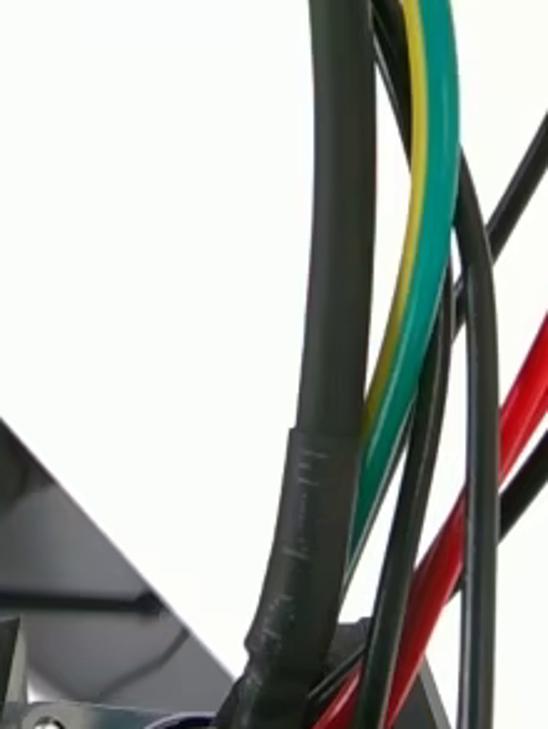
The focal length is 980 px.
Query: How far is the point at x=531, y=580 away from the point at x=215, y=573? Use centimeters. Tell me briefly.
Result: Between the point at x=531, y=580 and the point at x=215, y=573, the distance is 13.5 cm.
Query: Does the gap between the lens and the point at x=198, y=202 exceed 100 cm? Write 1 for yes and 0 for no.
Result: 0
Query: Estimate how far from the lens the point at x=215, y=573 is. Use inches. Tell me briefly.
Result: From the lens, the point at x=215, y=573 is about 17.0 in away.
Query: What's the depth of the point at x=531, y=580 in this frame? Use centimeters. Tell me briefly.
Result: From the viewpoint of this photo, the point at x=531, y=580 is 35.8 cm away.
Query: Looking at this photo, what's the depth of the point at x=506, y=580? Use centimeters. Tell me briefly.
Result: Along the camera's viewing axis, the point at x=506, y=580 is 36.3 cm out.
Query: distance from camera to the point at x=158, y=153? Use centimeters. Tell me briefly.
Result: The point at x=158, y=153 is at a depth of 42.2 cm.
